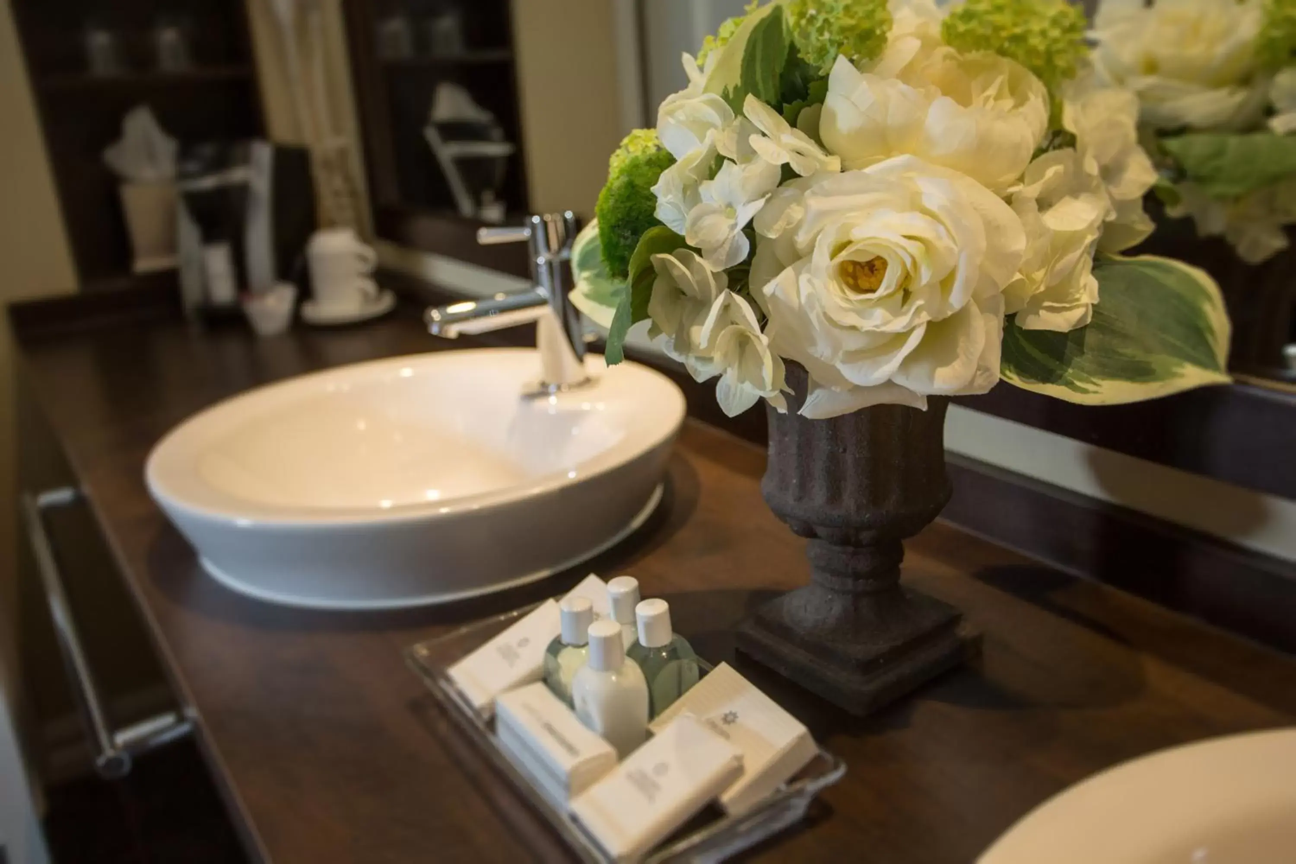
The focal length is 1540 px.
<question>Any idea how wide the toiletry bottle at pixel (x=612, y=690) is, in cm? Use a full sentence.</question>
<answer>The real width of the toiletry bottle at pixel (x=612, y=690) is roughly 4.2 centimetres.</answer>
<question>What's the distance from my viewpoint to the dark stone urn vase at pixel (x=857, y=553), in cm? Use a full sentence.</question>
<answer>From the viewpoint of this photo, the dark stone urn vase at pixel (x=857, y=553) is 91.1 centimetres away.</answer>
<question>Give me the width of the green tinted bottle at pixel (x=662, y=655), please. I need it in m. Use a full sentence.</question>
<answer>The estimated width of the green tinted bottle at pixel (x=662, y=655) is 0.034 metres.</answer>
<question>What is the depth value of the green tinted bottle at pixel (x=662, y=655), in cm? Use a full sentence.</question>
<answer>Seen from the camera, the green tinted bottle at pixel (x=662, y=655) lies at a depth of 87.1 centimetres.</answer>
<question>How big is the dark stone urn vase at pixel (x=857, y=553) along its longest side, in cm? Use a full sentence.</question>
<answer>The true length of the dark stone urn vase at pixel (x=857, y=553), not its pixel size, is 17.7 centimetres.</answer>
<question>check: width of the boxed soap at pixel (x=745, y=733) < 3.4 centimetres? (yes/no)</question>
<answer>no</answer>
